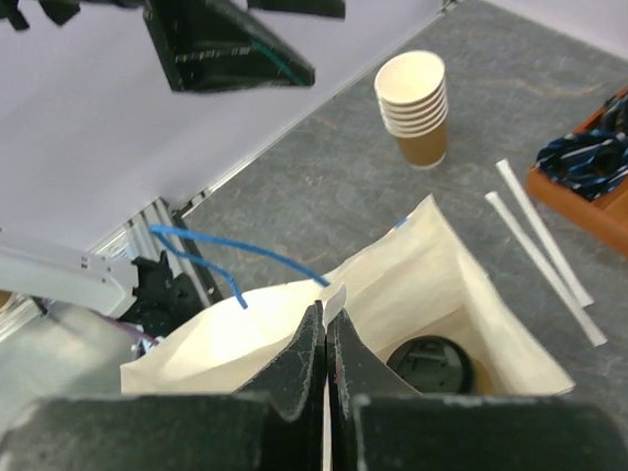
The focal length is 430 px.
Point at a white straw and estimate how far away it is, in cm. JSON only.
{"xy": [595, 335], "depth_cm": 47.3}
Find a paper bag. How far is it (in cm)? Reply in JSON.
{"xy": [415, 283], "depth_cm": 36.8}
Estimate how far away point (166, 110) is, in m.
0.75
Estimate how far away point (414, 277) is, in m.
0.35
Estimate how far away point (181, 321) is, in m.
0.61
